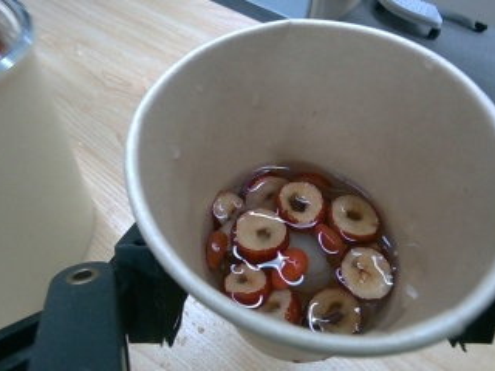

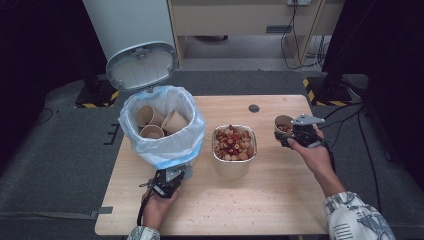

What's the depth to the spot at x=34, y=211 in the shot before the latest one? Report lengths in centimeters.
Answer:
about 15.8 cm
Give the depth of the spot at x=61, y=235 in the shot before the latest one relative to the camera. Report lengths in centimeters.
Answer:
about 18.4 cm
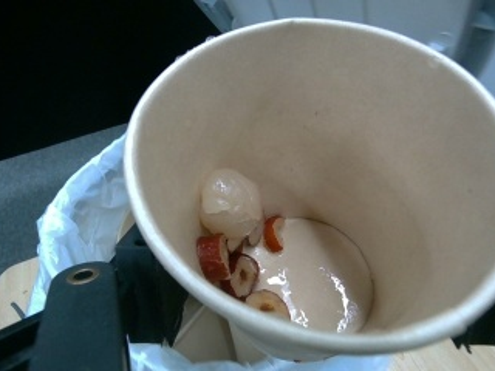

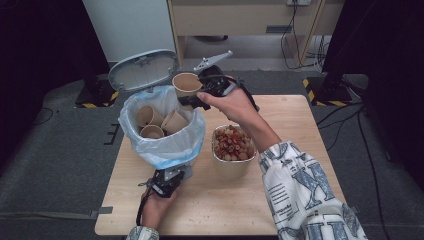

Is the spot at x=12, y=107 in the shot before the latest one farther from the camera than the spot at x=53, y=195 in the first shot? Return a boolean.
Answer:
true
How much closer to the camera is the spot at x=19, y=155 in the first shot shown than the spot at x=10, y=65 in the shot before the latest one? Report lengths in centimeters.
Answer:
113.7 cm
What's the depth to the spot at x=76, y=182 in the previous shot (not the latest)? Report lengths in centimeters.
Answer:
about 22.0 cm
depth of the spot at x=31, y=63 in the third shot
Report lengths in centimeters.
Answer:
about 129.6 cm
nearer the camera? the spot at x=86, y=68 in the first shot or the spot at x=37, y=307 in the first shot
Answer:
the spot at x=37, y=307 in the first shot
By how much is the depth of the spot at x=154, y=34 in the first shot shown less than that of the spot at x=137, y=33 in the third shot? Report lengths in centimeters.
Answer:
98.2 cm
